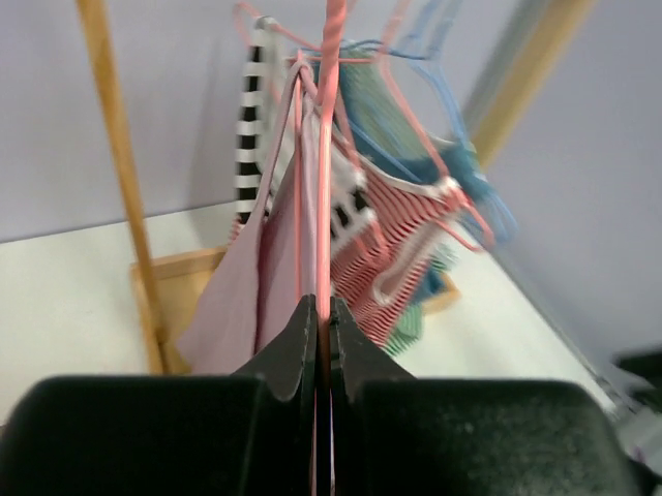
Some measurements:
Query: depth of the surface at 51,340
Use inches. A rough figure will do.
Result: 25
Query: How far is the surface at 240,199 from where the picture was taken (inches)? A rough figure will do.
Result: 24
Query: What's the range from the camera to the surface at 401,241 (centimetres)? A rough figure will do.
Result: 49
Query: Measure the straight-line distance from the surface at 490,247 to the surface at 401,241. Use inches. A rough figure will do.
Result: 24
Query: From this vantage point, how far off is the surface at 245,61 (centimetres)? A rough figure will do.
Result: 66
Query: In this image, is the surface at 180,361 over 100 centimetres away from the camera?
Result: no
